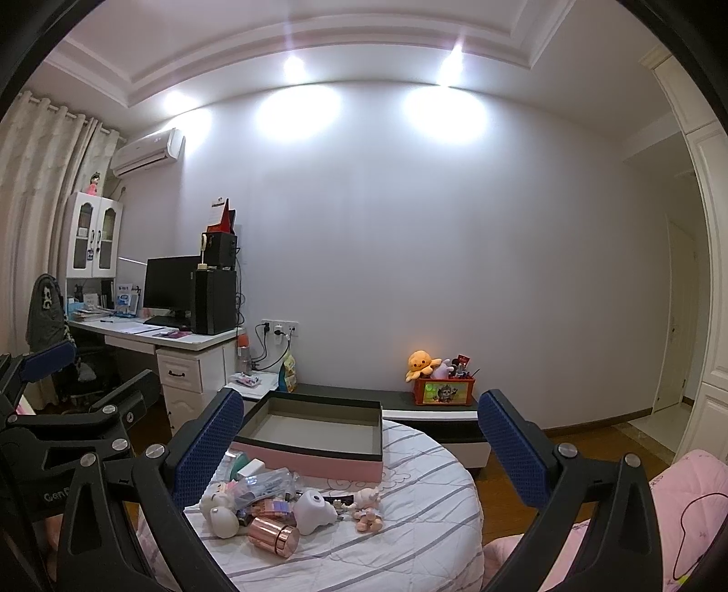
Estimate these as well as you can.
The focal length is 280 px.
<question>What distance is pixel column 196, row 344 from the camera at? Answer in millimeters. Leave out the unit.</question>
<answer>1177</answer>
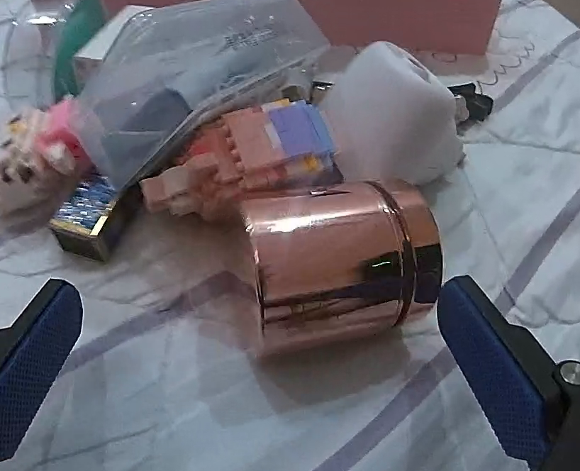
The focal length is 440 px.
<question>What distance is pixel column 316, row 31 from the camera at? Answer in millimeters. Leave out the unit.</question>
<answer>155</answer>
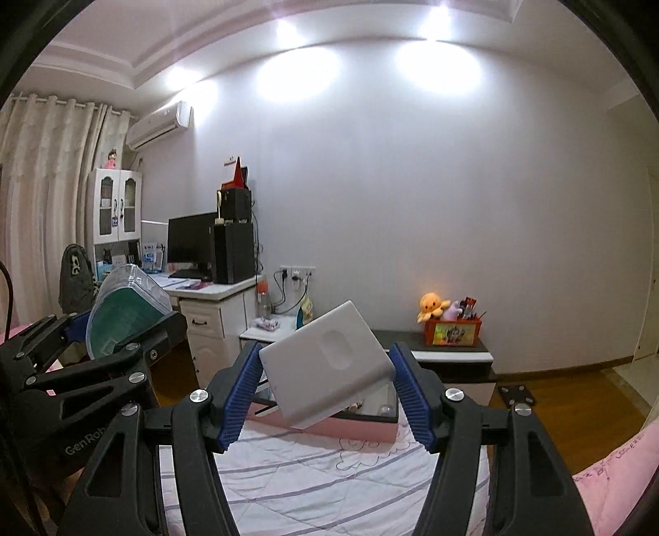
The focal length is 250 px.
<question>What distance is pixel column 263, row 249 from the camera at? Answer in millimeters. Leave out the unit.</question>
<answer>1668</answer>
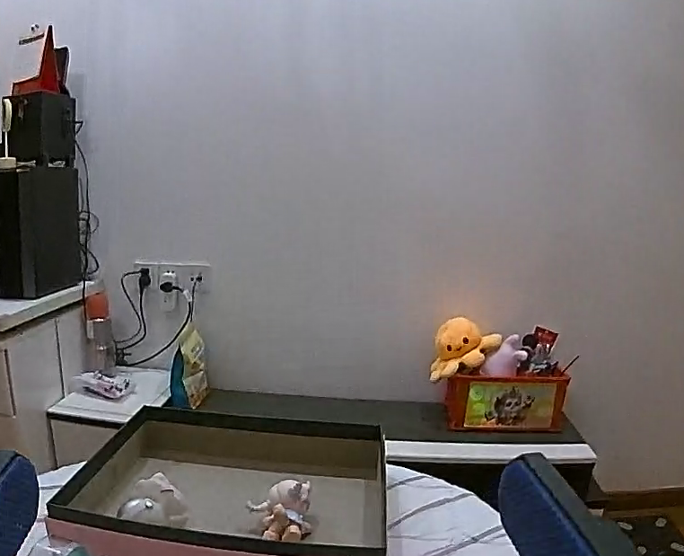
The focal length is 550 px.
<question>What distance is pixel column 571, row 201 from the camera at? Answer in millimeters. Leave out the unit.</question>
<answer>1510</answer>
